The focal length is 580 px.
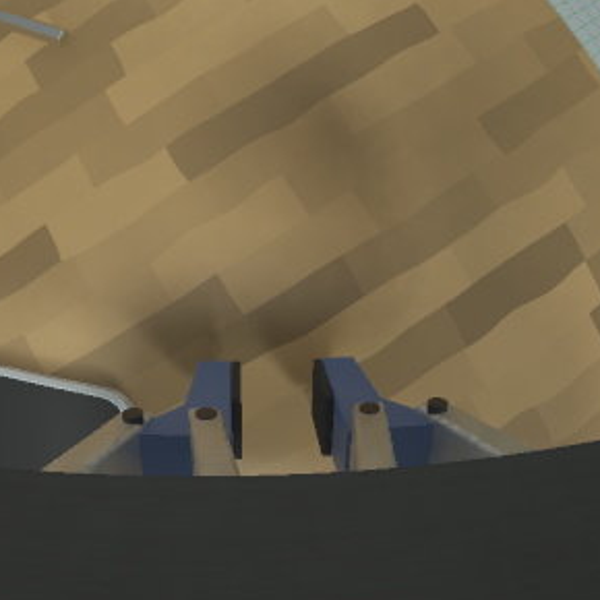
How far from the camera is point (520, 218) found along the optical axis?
16.5cm

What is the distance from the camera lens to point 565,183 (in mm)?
165

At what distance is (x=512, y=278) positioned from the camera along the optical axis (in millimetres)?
165

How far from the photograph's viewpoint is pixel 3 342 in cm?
16.7

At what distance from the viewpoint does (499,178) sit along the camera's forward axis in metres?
0.166

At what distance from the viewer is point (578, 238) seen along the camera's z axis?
16.5 centimetres

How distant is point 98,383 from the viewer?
16.6 cm

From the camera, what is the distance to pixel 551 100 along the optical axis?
0.544 feet

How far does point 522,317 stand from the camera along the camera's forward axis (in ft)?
0.540
